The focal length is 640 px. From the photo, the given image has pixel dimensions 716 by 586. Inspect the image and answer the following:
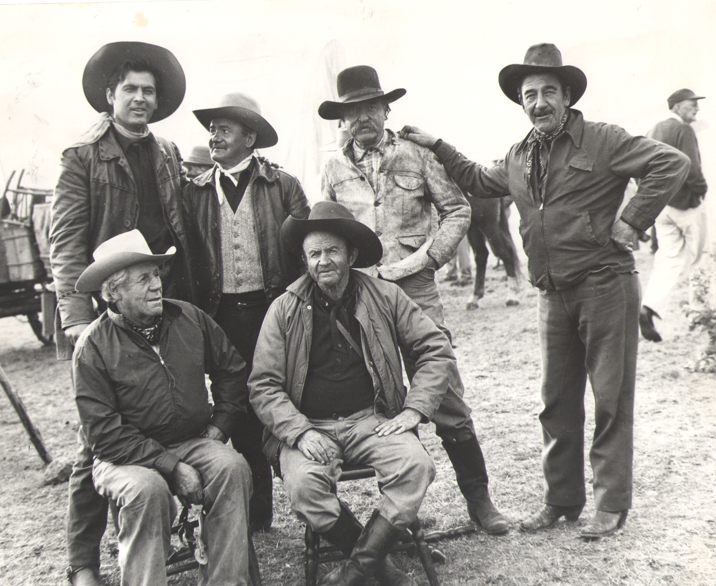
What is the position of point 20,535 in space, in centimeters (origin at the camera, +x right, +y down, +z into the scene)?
(-188, 135, 358)

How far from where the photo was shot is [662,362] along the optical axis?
19.3 feet

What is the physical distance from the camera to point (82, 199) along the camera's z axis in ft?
10.2

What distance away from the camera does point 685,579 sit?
2754mm

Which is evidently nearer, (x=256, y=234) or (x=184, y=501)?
(x=184, y=501)

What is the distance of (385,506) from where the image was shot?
8.63 feet

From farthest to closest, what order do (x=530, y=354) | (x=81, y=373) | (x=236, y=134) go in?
1. (x=530, y=354)
2. (x=236, y=134)
3. (x=81, y=373)

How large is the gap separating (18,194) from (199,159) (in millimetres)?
3181

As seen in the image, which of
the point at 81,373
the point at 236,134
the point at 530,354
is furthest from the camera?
the point at 530,354

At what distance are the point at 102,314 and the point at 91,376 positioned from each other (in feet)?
0.93

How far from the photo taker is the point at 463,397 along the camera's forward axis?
516 centimetres

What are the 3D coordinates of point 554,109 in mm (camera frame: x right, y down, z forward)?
(936, -876, 3072)

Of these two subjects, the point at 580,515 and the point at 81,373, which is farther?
the point at 580,515

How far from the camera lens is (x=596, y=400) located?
315cm

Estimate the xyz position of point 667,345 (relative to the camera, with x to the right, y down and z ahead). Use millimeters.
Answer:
(3058, 517, 6359)

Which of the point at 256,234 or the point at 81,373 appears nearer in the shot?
the point at 81,373

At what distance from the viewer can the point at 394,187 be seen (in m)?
3.42

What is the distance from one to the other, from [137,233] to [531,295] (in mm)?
6834

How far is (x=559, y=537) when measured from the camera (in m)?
3.18

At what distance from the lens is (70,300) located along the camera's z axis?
301 centimetres

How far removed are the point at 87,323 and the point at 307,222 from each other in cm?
114

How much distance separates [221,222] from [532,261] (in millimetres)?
1618

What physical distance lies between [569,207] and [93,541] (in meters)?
2.72
